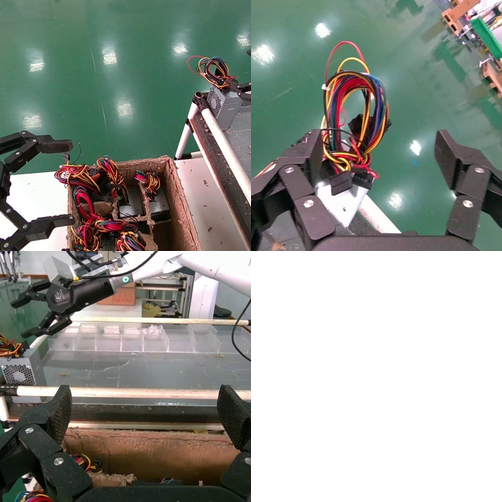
How far back is point 496,108 relative to point 315,78, as seen by the camera?
Around 2.26 meters
How far back is point 462,79 relative to point 435,218, as seen by the camera?
Around 1.64 meters
How far back is point 318,42 relative to point 252,49, as seen by the camera?
Around 0.48 meters
camera to point 254,54 distance pls
Around 1.42 meters
I'm wondering how far point 315,78 is from point 435,218.
Around 1.53 meters
